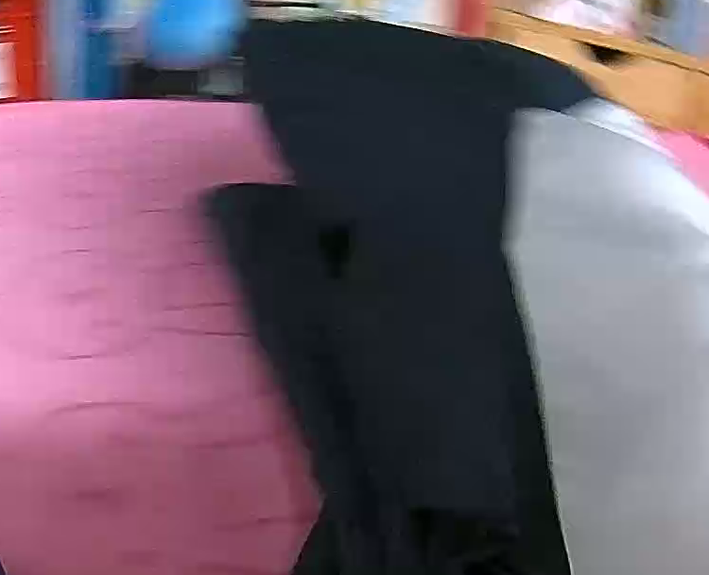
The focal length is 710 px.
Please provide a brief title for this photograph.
Dark Garment Laid Out Indoors
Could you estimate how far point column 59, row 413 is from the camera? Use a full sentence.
From the look of it, point column 59, row 413 is 0.194 m from the camera.
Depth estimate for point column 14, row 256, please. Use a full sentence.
In camera coordinates, point column 14, row 256 has a depth of 0.271 m.
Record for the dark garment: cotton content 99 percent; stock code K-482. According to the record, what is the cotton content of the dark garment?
The cotton content of the dark garment is 99 percent.
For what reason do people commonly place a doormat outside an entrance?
A doormat allows people to wipe dirt and moisture from their shoes before entering.
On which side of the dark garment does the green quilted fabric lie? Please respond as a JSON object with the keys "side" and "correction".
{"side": "left", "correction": "The quilted fabric is pink, not green."}
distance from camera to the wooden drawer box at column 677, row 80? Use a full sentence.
From the viewpoint of this photo, the wooden drawer box at column 677, row 80 is 0.645 m away.
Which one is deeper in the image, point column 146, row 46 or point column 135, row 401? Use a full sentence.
Between point column 135, row 401 and point column 146, row 46, the more distant from the lens is point column 146, row 46.
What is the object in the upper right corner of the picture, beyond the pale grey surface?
A wooden drawer unit
